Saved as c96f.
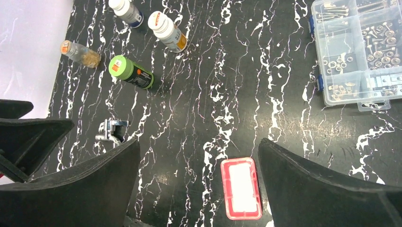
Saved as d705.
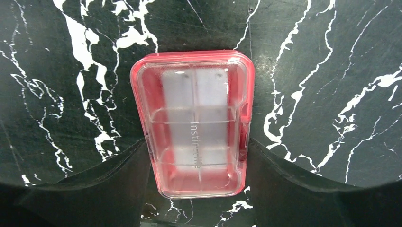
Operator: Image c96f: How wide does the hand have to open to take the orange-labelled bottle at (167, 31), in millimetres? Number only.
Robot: 46
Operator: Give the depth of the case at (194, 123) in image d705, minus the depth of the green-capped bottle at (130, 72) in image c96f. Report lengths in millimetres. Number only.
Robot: -317
